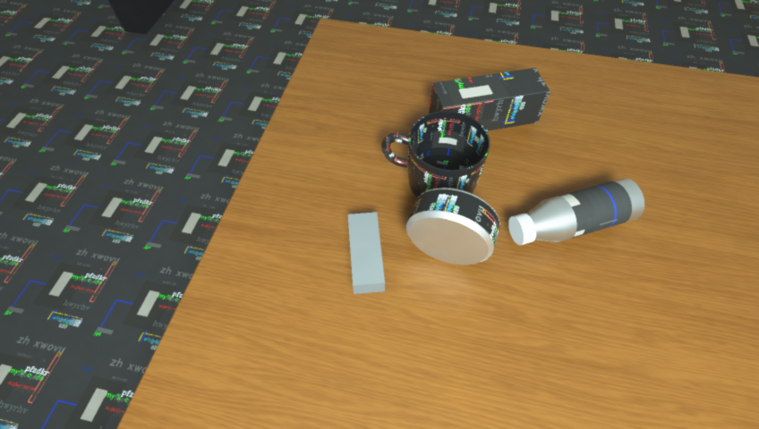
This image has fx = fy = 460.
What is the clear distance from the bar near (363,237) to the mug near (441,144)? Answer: about 2.1 inches
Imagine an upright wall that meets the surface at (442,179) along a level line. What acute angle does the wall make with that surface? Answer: about 1°
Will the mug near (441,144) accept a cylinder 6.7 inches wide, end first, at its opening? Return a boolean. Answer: false
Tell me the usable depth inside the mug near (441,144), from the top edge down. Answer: about 2.6 inches
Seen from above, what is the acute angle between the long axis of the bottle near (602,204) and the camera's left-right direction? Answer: about 18°
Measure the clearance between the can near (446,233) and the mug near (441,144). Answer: about 1.1 inches
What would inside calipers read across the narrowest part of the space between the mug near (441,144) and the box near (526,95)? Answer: about 0.9 inches
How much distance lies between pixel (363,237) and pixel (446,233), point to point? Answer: about 3.4 inches
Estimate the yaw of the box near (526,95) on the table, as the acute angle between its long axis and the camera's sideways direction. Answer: about 12°
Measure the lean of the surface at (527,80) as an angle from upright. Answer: about 90°
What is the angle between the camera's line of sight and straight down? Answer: about 34°
